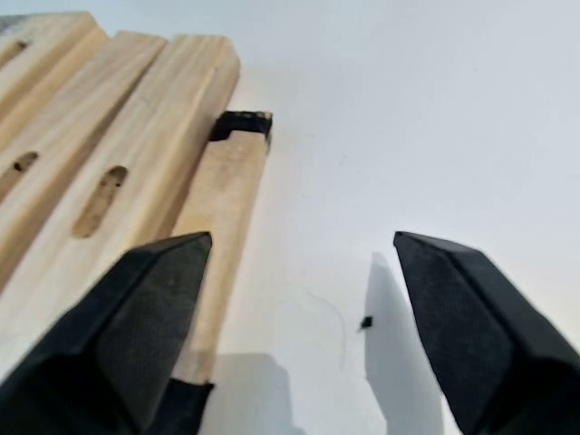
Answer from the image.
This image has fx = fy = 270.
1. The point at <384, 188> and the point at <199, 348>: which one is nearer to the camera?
The point at <199, 348>.
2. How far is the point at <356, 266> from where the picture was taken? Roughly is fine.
About 11 cm.
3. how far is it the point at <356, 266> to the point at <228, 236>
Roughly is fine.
About 5 cm.
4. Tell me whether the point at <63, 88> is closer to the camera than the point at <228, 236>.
Nope.
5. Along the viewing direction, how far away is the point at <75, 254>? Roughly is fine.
About 9 cm.
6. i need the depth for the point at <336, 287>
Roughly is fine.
About 10 cm.
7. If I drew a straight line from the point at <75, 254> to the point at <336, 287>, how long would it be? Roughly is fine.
About 9 cm.
